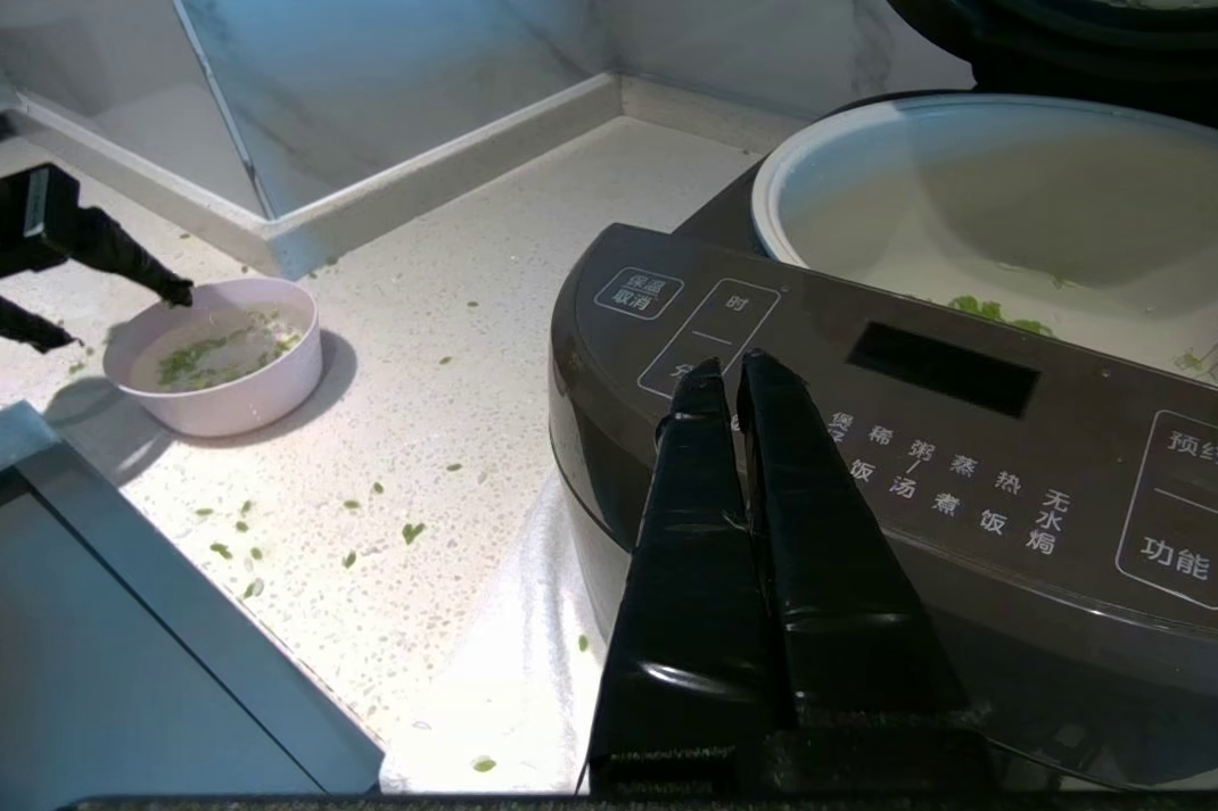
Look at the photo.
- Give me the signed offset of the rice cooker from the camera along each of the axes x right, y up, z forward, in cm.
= 19.6, 6.3, 36.5
